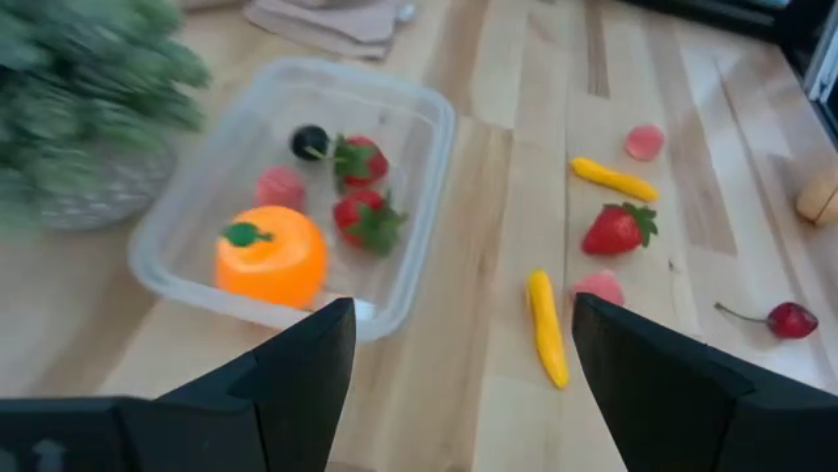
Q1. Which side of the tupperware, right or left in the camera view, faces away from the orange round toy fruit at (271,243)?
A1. Right.

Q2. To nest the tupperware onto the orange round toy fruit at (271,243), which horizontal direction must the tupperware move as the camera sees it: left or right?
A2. Left.

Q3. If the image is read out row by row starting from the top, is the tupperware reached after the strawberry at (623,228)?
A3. No.

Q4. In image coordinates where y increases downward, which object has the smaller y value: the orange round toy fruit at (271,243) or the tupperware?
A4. The tupperware.

